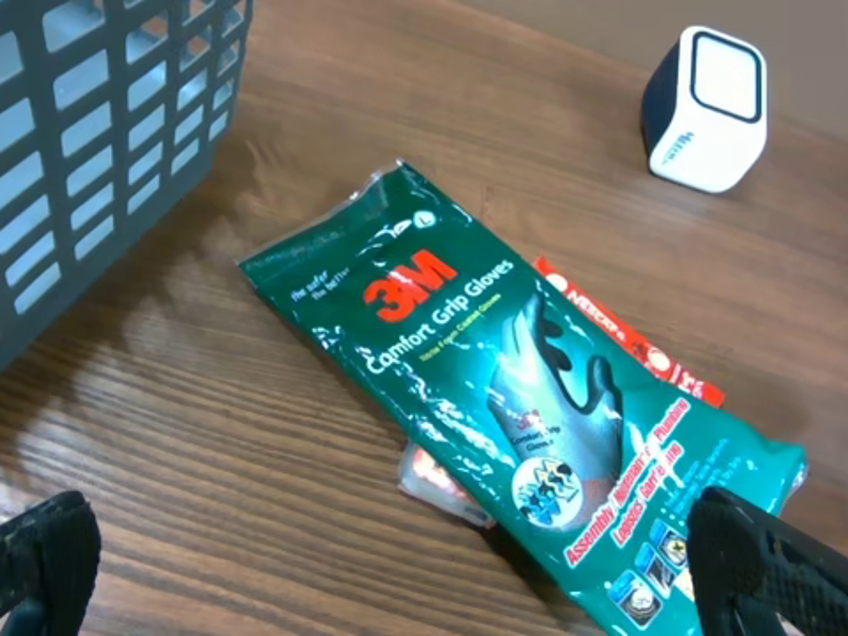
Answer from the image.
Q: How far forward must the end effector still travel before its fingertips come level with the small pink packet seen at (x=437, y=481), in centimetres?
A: 14 centimetres along the approach axis.
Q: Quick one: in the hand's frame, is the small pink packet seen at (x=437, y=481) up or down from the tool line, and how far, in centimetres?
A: The gripper should go 12 centimetres down.
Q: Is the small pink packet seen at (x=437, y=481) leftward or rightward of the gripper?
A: Looks like right.
